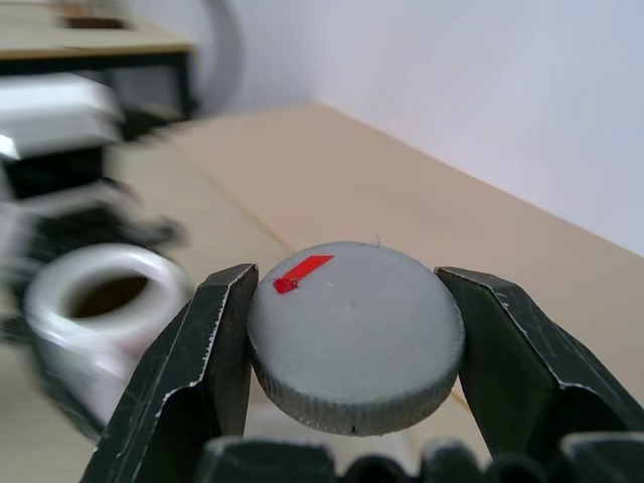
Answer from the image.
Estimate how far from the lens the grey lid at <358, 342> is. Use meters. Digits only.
0.079
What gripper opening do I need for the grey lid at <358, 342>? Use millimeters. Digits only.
45
